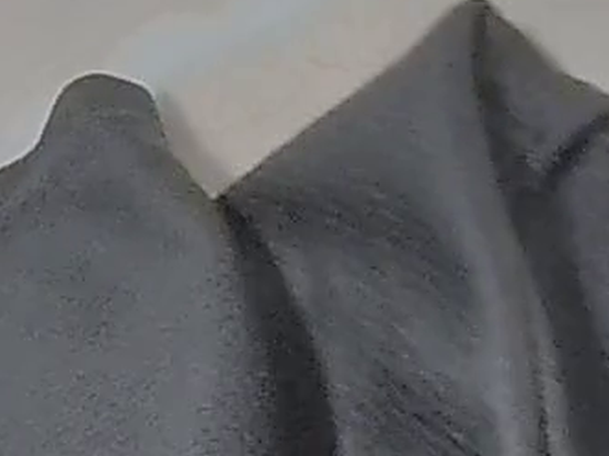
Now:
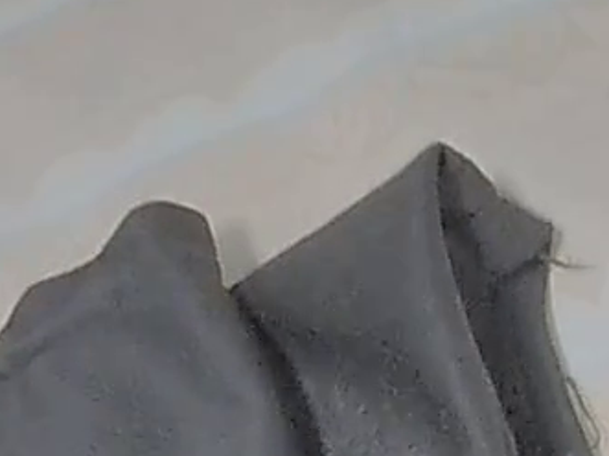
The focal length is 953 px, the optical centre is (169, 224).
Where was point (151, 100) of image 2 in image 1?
[128, 20]
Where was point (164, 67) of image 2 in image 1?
out of view
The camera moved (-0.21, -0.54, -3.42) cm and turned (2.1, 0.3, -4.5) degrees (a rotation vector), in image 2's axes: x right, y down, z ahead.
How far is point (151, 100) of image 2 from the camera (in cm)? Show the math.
Same point in image 1: (128, 20)
Lens distortion: small
Corrected for the turn = (128, 20) rotated by (-2.1, -0.3, 4.5) degrees = (138, 53)
Shift in y = 53 - 100 = -47 px
Pixels from centre = 53 - 224 = -171 px
Depth = (focal length * move down - pixels from centre * move ahead) / shift = (953 * (-0.54) - (-171) * (-3.42)) / (-47) = (-514.62 - 584.82) / (-47) = -1099.44 / (-47) = 23.4 cm
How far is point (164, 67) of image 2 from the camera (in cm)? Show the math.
Same point in image 1: out of view, so can't triangulate
Estimated depth ≈ 23.1 cm
